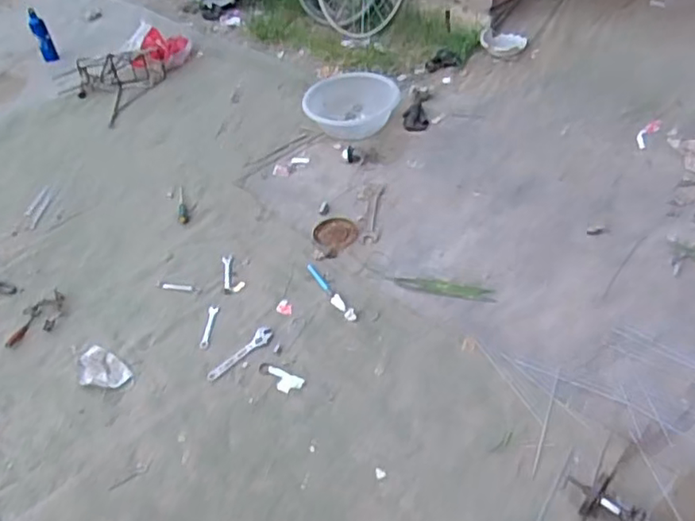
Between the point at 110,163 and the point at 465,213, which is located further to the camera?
the point at 110,163

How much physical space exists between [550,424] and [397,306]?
0.469 m

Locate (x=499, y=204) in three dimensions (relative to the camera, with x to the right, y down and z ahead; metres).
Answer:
(0.459, -0.170, 1.873)

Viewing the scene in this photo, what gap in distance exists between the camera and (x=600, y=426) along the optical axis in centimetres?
126.0

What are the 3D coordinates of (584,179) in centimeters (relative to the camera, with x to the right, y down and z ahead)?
(72.5, -24.8, 188.7)

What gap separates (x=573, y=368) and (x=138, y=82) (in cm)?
208.3

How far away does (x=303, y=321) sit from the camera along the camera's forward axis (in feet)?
5.154

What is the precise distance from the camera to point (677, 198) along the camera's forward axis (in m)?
1.728

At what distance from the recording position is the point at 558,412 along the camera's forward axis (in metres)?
1.308

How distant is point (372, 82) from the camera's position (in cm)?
234.8

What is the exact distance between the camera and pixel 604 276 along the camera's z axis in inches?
63.31

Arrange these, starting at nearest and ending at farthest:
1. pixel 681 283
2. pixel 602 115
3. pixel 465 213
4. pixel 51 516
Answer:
pixel 51 516 < pixel 681 283 < pixel 465 213 < pixel 602 115

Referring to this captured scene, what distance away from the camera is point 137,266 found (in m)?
1.801

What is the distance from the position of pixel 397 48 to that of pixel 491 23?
0.409 meters

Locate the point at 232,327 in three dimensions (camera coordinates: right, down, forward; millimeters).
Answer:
(-295, 172, 1586)

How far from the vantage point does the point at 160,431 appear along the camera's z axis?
1.370 meters

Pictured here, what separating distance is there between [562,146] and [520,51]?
24.15 inches

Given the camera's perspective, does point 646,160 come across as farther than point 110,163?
No

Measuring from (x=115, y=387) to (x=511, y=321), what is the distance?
0.962m

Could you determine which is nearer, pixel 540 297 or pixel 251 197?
pixel 540 297

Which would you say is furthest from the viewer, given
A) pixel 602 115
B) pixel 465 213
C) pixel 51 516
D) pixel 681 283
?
pixel 602 115

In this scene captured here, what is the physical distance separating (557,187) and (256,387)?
43.27 inches

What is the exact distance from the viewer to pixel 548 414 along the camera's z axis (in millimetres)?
1313
